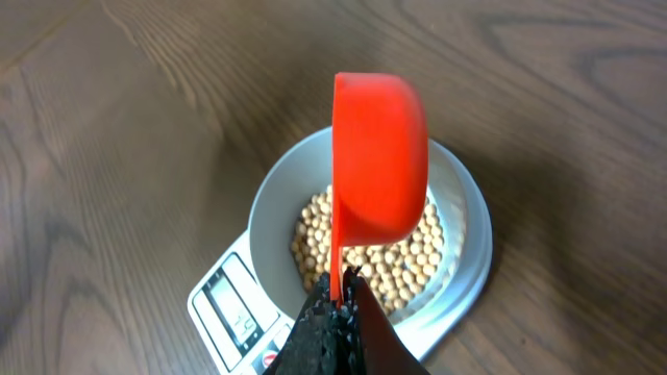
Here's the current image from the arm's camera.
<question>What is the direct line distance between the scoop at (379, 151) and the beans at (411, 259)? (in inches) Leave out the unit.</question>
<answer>4.5</answer>
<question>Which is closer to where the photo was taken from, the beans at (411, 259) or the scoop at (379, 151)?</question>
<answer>scoop</answer>
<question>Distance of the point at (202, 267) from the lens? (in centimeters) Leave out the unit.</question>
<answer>29.7</answer>
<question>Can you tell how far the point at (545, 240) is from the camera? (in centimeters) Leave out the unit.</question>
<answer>21.7</answer>
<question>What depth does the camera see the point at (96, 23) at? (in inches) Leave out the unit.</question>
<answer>23.9</answer>
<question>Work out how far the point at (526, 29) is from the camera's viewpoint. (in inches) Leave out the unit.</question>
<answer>11.5</answer>
